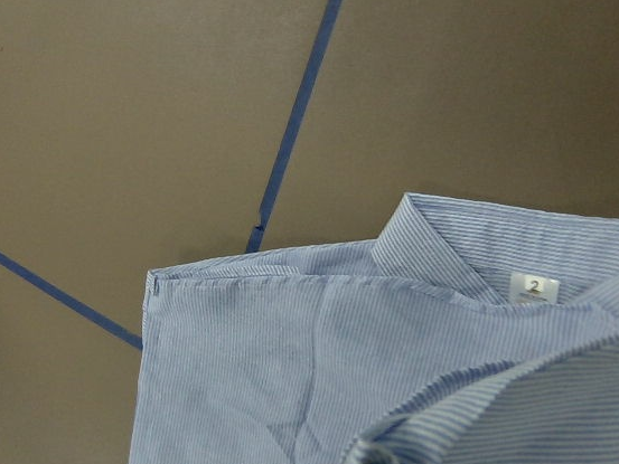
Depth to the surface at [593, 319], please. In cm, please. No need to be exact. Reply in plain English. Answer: Looks like 28 cm.
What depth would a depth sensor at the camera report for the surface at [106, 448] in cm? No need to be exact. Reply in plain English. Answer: The surface at [106, 448] sits about 43 cm away.
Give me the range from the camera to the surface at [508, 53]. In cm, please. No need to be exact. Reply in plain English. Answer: 30 cm from the camera.
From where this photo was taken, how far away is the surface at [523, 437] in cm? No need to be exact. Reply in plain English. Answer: I'd say 20 cm.
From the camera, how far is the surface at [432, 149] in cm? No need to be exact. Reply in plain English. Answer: Roughly 32 cm.
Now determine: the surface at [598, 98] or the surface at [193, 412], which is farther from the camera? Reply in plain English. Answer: Probably the surface at [193, 412].
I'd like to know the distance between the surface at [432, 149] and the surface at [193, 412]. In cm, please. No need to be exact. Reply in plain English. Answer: About 26 cm, straight-line.
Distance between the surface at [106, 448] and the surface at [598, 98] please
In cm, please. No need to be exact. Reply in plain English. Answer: ~44 cm
